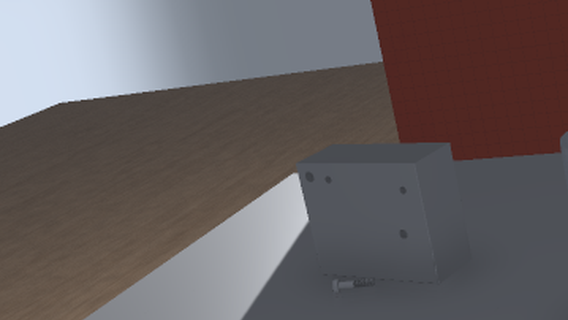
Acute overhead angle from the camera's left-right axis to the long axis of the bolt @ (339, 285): 15 deg
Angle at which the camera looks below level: 14 deg
